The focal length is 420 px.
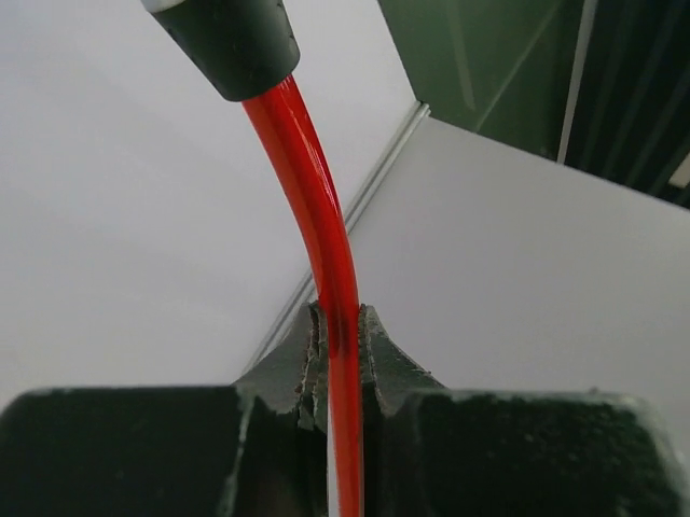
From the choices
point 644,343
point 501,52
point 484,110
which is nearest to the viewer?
point 644,343

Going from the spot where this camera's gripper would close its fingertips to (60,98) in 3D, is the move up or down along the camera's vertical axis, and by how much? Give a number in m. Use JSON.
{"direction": "up", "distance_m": 0.179}

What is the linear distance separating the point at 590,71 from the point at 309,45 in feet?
10.092

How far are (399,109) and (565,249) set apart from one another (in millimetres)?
442

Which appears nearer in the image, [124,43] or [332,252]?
[332,252]

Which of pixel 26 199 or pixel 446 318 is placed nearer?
pixel 26 199

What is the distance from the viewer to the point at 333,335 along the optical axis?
0.109 meters

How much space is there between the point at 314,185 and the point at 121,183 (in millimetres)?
474

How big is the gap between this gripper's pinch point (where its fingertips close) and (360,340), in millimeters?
42

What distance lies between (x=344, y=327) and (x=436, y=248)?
77.7 cm

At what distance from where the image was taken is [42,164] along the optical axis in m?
0.423

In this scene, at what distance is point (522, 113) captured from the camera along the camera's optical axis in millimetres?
3291

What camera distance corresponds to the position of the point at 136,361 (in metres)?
0.651

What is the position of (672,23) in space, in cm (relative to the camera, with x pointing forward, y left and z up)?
(228.8, -178.1, 130.8)

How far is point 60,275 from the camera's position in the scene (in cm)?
49.0

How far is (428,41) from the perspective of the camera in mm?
2090

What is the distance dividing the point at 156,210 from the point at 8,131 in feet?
0.606

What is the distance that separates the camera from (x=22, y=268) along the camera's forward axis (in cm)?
45.2

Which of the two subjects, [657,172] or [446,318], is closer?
[446,318]

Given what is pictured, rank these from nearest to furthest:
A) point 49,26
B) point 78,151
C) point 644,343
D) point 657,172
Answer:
point 49,26 → point 78,151 → point 644,343 → point 657,172

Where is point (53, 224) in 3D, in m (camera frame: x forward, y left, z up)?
(0.457, 0.319, 0.042)

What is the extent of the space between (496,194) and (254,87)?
2.774 ft

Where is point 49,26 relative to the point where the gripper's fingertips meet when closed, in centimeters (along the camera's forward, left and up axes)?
(22.7, 26.7, 23.1)

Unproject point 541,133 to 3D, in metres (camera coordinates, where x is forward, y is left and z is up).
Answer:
(3.771, -1.764, 1.167)

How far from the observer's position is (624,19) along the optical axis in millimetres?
2463

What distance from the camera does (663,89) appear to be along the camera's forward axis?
8.529ft

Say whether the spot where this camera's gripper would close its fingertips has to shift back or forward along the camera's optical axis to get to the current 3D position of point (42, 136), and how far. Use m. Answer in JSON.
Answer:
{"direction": "forward", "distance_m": 0.262}
